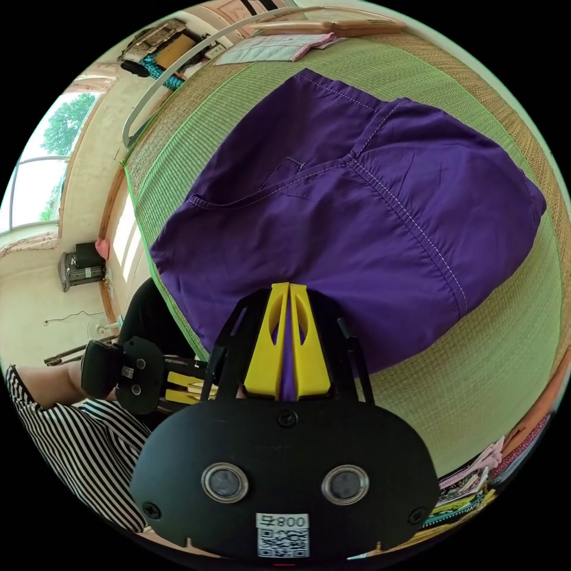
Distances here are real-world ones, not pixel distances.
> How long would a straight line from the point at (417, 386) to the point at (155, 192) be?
around 656 mm
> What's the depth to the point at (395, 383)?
around 203 mm
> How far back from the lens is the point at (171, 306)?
around 297 mm
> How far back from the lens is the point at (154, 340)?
around 306 mm
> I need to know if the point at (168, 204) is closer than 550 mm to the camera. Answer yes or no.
yes
